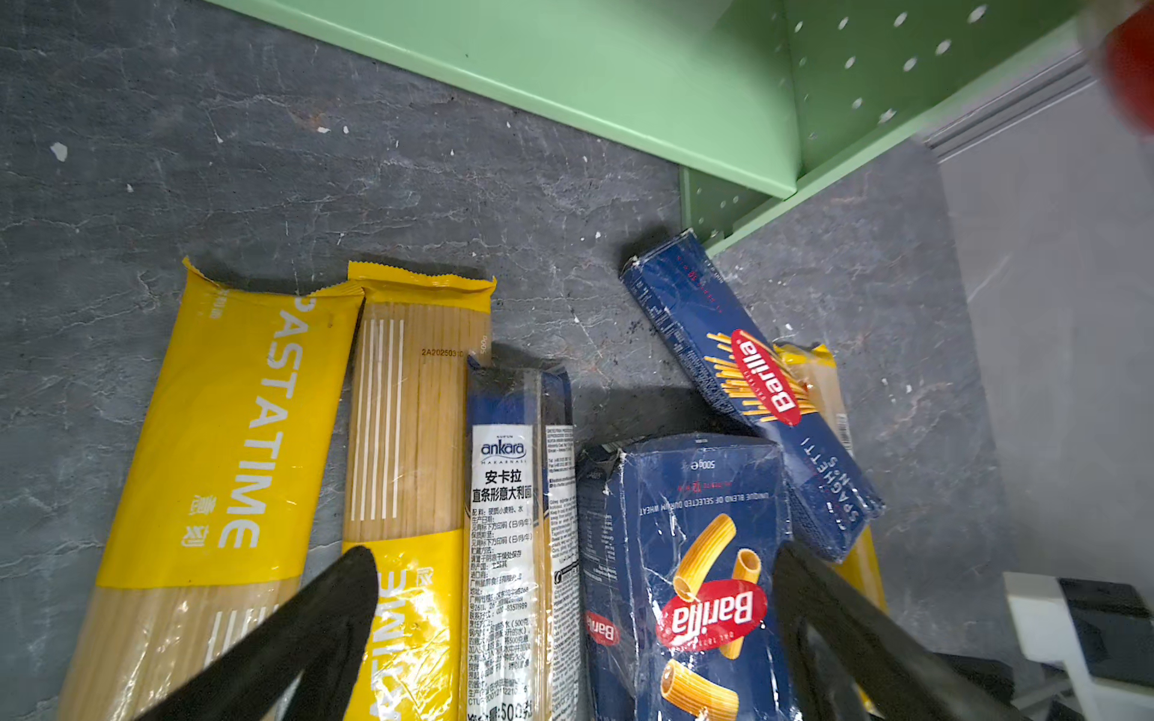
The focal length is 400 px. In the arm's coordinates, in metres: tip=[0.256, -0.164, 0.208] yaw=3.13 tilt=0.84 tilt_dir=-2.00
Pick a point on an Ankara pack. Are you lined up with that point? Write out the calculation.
Ankara pack: pixel (506, 500)
Where the gripper would land if lowered straight down: (463, 511)
Error right in the picture ≈ 0.023 m
Error up in the picture ≈ 0.005 m
Picture right, in the arm's axes = (cos(yaw), sin(yaw)) = (cos(3.13), sin(3.13)) = (-1.000, 0.012)
Picture up, in the arm's axes = (-sin(yaw), cos(yaw)) = (-0.012, -1.000)
Move = error right × picture right + error up × picture up = 0.023 × (-1.000, 0.012) + 0.005 × (-0.012, -1.000) = (-0.023, -0.005) m
Target = tip + move = (0.256, -0.164) + (-0.023, -0.005) = (0.233, -0.169) m
Distance to move = √((-0.023)² + (-0.005)²) = 0.024 m
Lined up (within 0.02 m)? 0.024 ≥ 0.02, so no
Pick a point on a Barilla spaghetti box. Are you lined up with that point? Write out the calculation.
Barilla spaghetti box: pixel (749, 386)
Where the gripper would land if lowered straight down: (463, 511)
Error right in the picture ≈ 0.212 m
Error up in the picture ≈ 0.080 m
Picture right, in the arm's axes = (cos(yaw), sin(yaw)) = (cos(3.13), sin(3.13)) = (-1.000, 0.012)
Picture up, in the arm's axes = (-sin(yaw), cos(yaw)) = (-0.012, -1.000)
Move = error right × picture right + error up × picture up = 0.212 × (-1.000, 0.012) + 0.080 × (-0.012, -1.000) = (-0.213, -0.077) m
Target = tip + move = (0.256, -0.164) + (-0.213, -0.077) = (0.043, -0.241) m
Distance to move = √((-0.213)² + (-0.077)²) = 0.226 m
Lined up (within 0.02 m)? 0.226 ≥ 0.02, so no
